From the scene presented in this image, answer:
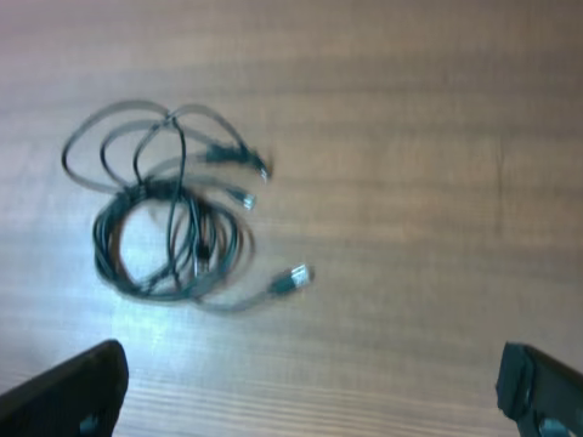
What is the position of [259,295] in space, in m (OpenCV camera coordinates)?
(-0.026, 0.063, 0.325)

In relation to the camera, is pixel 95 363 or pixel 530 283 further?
pixel 530 283

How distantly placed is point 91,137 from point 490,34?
0.430 m

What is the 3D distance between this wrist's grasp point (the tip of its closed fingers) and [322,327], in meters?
0.215

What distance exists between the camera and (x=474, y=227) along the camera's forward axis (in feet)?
1.001

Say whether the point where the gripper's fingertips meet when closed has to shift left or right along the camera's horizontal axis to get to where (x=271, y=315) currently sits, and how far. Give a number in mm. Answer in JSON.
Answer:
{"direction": "left", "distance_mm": 22}

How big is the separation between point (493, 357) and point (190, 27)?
47.3 centimetres

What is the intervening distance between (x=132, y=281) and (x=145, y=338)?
0.175 feet

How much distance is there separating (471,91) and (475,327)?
0.216 metres

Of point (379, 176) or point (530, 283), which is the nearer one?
point (530, 283)

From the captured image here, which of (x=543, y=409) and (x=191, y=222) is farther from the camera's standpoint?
(x=191, y=222)

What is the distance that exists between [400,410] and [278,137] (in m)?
0.257

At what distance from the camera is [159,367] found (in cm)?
32.1

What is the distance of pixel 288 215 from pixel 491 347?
0.190m

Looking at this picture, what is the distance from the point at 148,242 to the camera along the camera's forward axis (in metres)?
0.370

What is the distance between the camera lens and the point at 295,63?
419mm

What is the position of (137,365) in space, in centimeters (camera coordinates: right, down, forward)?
(-12.3, 11.9, 32.5)

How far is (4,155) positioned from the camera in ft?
1.510

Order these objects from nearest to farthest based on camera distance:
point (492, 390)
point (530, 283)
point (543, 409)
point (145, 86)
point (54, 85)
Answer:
point (543, 409), point (492, 390), point (530, 283), point (145, 86), point (54, 85)

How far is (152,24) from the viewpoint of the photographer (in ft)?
1.635

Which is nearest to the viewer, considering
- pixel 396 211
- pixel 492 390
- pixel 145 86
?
pixel 492 390

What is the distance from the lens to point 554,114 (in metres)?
0.327

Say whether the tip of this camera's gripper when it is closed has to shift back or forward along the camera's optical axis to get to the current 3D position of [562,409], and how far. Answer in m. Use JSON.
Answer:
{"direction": "back", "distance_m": 0.024}

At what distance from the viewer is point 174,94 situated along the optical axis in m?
0.441

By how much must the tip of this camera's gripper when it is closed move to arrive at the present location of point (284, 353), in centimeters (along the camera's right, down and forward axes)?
(-1.1, 6.9, 20.7)

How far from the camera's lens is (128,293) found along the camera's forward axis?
353 millimetres

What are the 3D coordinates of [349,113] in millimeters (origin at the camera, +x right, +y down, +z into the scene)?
(56, -101, 377)
